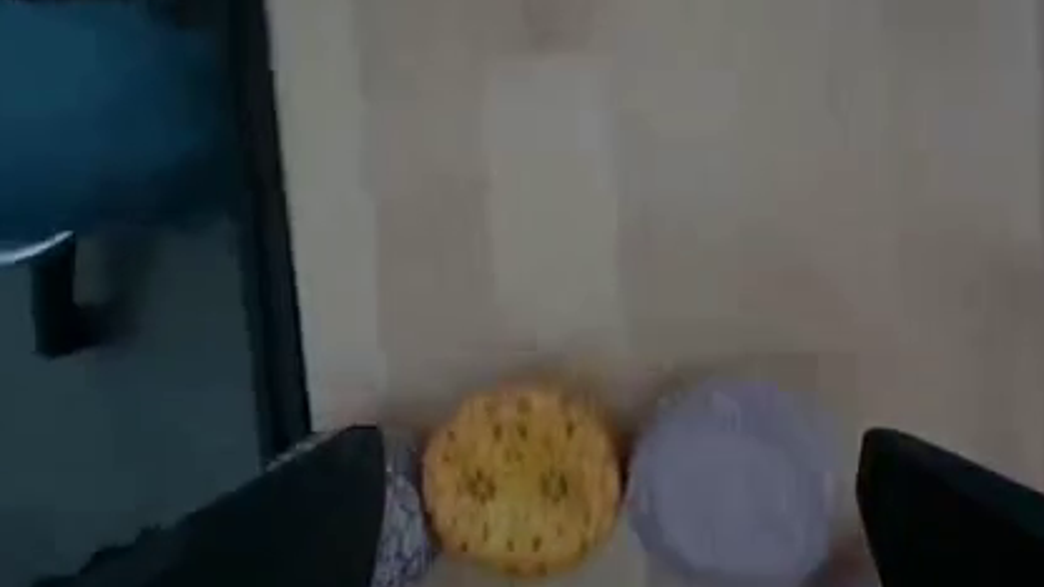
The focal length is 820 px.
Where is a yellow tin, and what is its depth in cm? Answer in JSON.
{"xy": [518, 480], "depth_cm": 24.6}
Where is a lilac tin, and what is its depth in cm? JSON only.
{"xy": [736, 480], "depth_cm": 22.9}
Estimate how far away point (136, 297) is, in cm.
106.3
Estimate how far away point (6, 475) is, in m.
1.135
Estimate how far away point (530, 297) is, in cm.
27.7
